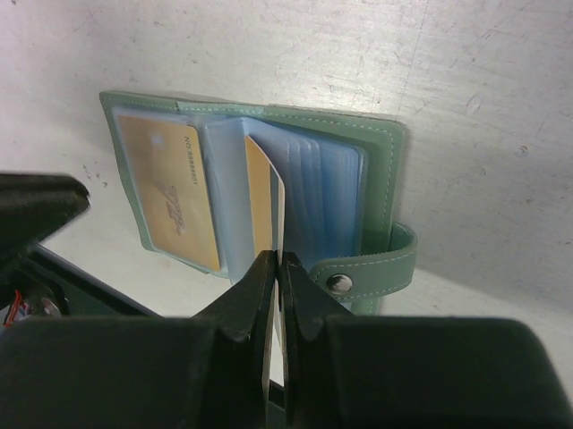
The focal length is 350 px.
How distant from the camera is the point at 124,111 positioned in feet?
0.594

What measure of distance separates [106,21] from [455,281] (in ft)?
0.641

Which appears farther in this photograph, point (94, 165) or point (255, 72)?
point (94, 165)

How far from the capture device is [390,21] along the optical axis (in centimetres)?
11.1

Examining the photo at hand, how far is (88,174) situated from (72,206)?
10.1 centimetres

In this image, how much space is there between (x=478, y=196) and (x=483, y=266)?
0.031m

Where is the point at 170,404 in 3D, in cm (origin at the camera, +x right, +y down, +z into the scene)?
(-0.9, 1.6, 2.9)

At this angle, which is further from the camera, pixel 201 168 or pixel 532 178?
pixel 201 168

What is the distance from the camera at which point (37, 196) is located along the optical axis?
13.7cm

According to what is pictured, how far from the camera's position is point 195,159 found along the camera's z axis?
0.169 m

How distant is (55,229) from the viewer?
0.151m

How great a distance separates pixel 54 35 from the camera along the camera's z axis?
0.610 ft

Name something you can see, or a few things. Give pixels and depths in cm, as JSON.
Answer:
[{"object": "worktop", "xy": [501, 107], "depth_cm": 10.8}, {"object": "credit card", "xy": [260, 197], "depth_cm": 16.3}, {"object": "open card holder", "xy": [380, 179], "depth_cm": 13.7}]

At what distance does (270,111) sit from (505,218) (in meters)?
0.097

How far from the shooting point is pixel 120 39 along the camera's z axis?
16.6 cm

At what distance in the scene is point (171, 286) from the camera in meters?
0.256

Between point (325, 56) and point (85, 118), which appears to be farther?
point (85, 118)

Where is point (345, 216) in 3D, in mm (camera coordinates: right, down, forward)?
(25, 1, 146)
